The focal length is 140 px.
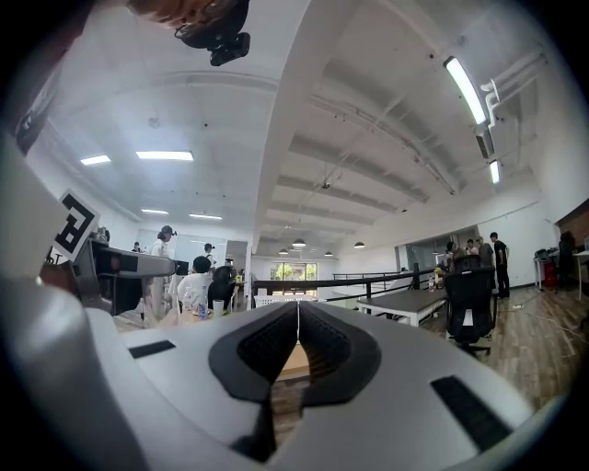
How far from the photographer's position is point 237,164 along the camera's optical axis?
10.254 feet

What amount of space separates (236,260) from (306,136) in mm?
5051

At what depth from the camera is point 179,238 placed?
14.763 ft

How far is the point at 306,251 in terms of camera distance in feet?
21.973

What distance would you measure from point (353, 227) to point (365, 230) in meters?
0.672

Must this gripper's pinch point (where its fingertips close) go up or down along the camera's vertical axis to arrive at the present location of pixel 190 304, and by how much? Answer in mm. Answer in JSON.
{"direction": "down", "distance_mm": 352}

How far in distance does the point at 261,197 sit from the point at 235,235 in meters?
4.113

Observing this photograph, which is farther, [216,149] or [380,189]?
[380,189]

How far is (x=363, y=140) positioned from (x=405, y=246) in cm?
514.1

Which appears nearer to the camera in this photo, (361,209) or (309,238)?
(361,209)

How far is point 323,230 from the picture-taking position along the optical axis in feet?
22.132

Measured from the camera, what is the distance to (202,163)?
293.0cm

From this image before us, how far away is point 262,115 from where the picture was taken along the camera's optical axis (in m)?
1.975

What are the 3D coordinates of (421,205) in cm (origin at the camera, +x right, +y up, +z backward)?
(477.1, 110.5, -439.4)

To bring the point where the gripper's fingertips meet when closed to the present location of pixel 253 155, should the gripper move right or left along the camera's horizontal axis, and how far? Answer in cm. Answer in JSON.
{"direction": "left", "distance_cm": 105.7}

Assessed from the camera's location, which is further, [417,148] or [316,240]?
[316,240]

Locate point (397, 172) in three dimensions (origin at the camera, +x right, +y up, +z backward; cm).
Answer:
(263.9, 165.7, -313.9)

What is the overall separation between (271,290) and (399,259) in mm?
6254

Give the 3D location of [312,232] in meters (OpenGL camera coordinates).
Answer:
(0.668, 0.073, -7.083)

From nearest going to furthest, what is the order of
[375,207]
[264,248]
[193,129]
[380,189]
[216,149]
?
[193,129], [216,149], [380,189], [375,207], [264,248]

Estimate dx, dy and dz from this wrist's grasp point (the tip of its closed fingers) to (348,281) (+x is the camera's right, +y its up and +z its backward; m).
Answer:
(0.653, -0.574, -1.628)

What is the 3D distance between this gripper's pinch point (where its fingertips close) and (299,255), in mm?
6478

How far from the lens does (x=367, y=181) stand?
3814 millimetres

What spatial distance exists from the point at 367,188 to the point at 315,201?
1.865 meters

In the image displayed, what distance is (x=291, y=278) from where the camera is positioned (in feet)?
20.511

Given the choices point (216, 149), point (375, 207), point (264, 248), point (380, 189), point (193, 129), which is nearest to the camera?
point (193, 129)

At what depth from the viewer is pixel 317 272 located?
6.516 metres
